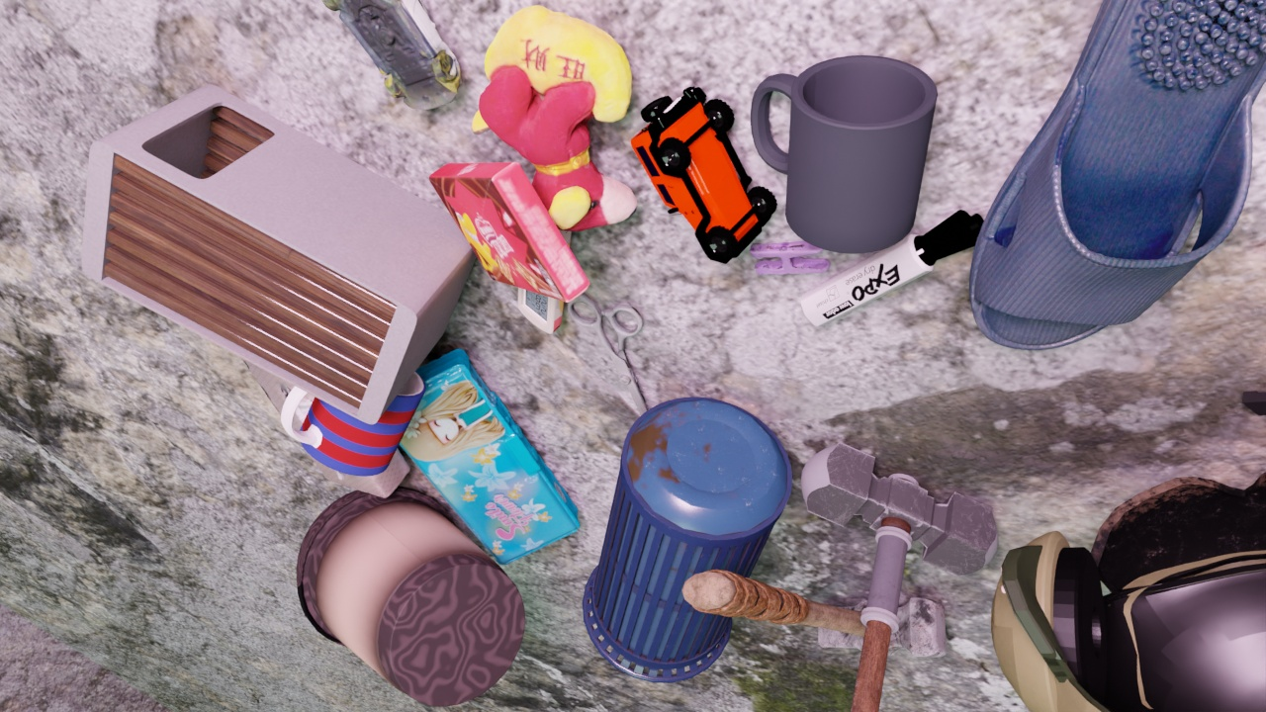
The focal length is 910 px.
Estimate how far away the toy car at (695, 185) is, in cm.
53.4
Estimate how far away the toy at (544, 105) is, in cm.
54.2
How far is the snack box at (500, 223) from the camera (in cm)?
58.9
